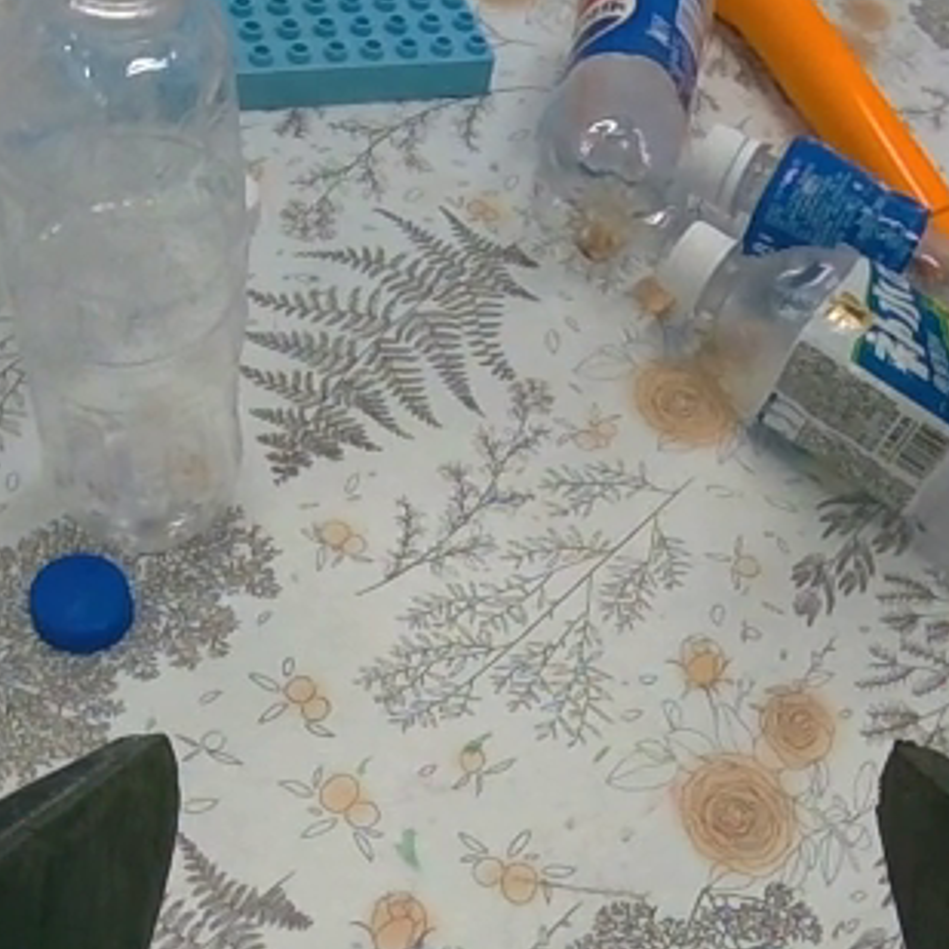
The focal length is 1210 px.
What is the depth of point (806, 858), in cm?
39.1
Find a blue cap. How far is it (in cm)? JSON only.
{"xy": [81, 600], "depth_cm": 36.7}
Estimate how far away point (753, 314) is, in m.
0.448
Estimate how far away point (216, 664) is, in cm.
38.0
